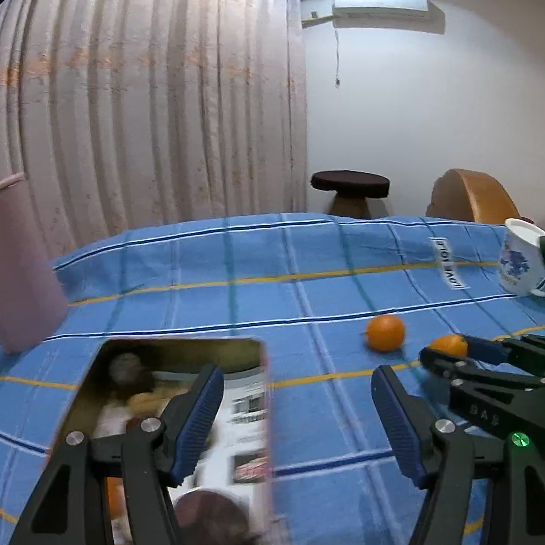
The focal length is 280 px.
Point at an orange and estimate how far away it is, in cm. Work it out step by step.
Pixel: (384, 331)
Endpoints: (385, 314), (385, 352)
Span in the image = 352 - 314 = 38 px
True span: about 3.5 cm
Distance = focal length * true span / span in the image = 280 * 3.5 / 38 = 25.8 cm
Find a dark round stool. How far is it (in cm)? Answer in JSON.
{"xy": [352, 185], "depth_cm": 189.2}
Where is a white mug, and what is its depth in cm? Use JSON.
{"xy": [523, 273], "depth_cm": 31.2}
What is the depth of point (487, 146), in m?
1.759
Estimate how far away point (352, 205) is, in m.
2.024
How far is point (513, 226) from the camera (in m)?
0.330
